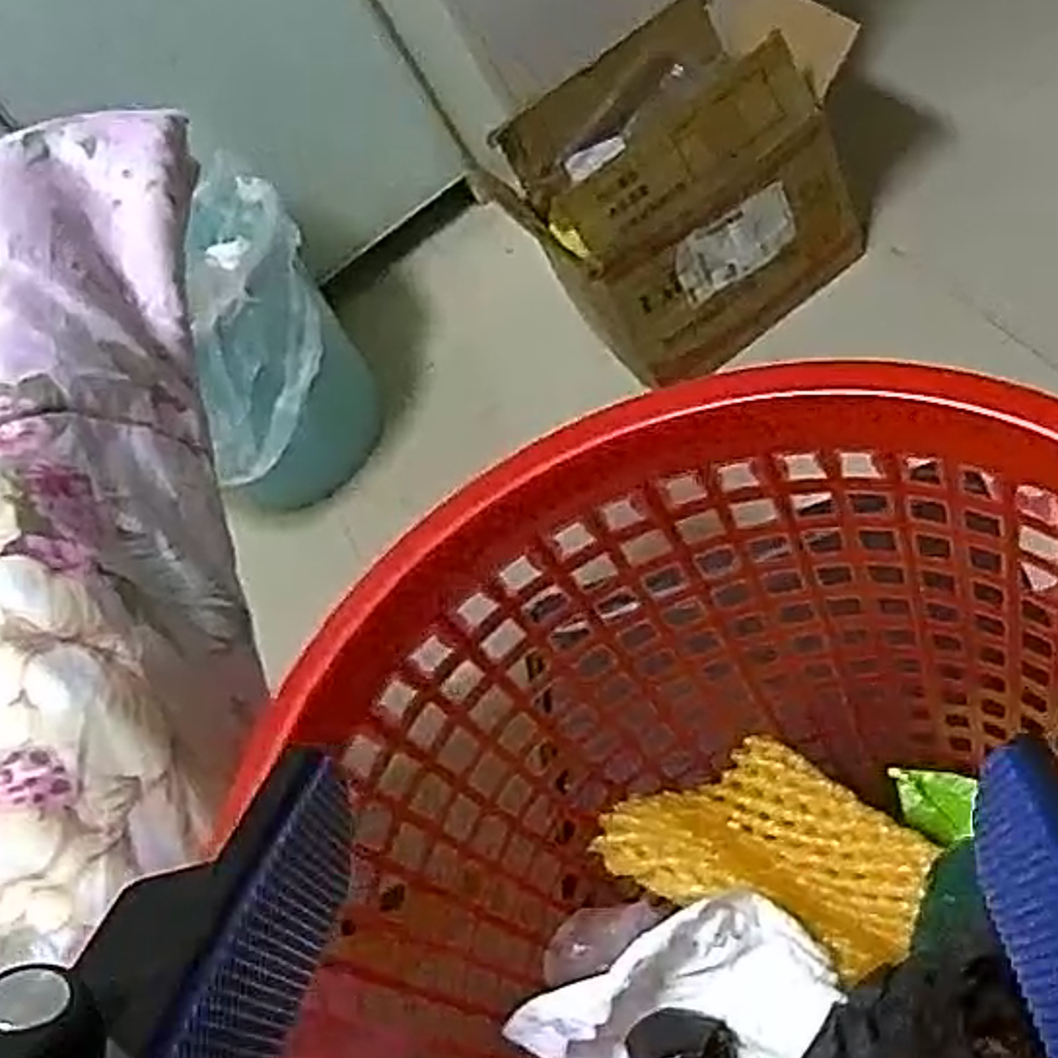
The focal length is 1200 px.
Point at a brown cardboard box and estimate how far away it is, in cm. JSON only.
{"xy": [679, 179], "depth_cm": 99.6}
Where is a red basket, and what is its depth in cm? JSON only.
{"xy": [874, 566], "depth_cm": 25.6}
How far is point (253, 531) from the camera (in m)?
1.21
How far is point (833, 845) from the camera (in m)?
0.28
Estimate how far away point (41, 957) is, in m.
0.19
